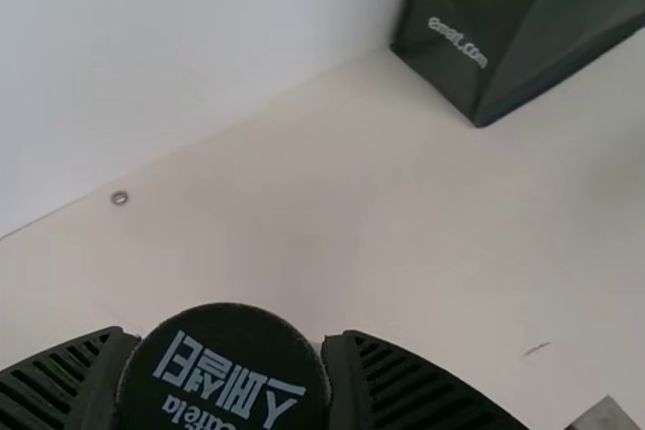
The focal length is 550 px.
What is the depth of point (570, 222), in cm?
46.9
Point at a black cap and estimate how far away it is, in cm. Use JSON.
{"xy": [224, 387], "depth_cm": 9.8}
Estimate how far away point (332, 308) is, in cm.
42.9
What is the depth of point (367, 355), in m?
0.11
